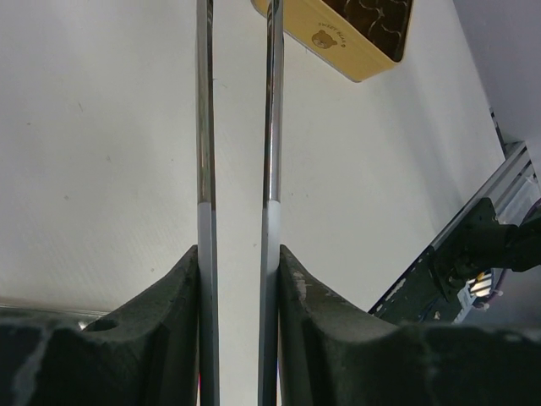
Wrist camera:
Is the point at x=308, y=178 further away from the camera than the point at x=448, y=240? Answer: Nope.
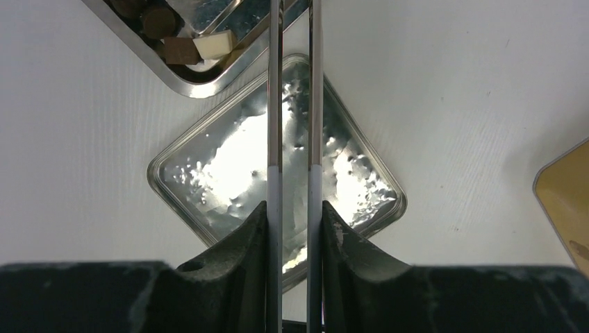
Is the point at x=54, y=202 further away from the camera than the point at x=249, y=318? Answer: Yep.
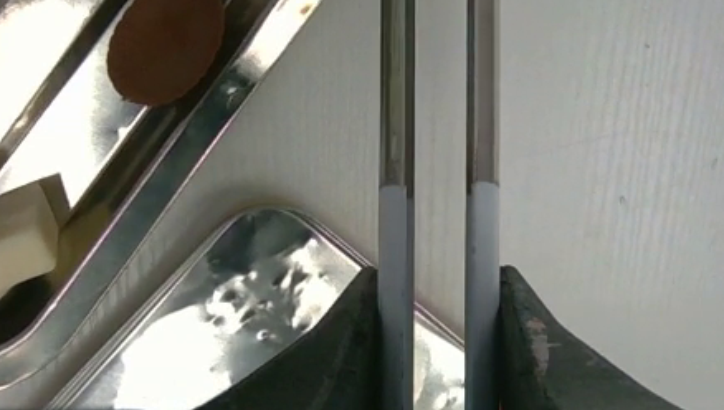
Is the point at x=187, y=156 further away from the camera than the point at x=533, y=247? Answer: Nope.
